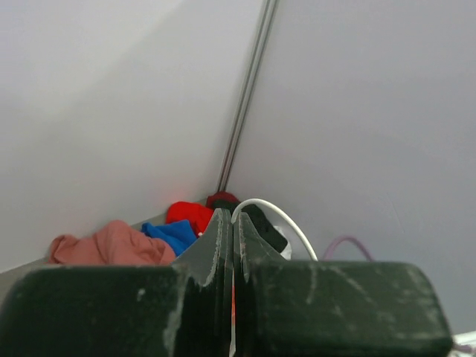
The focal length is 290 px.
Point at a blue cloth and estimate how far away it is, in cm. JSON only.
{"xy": [177, 233], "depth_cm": 87.0}
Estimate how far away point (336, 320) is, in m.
0.030
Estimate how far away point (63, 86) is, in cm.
57.7
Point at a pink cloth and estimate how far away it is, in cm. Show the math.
Pixel: (120, 245)
Edge pixels: (52, 242), (165, 242)
Span in the image = 165 - 52 = 113 px
Real span ~ 28.6 cm
Depth = focal length * real span / span in the image = 290 * 28.6 / 113 = 73.4 cm
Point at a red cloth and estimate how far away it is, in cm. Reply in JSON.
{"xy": [195, 213], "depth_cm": 96.1}
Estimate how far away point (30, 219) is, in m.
0.676
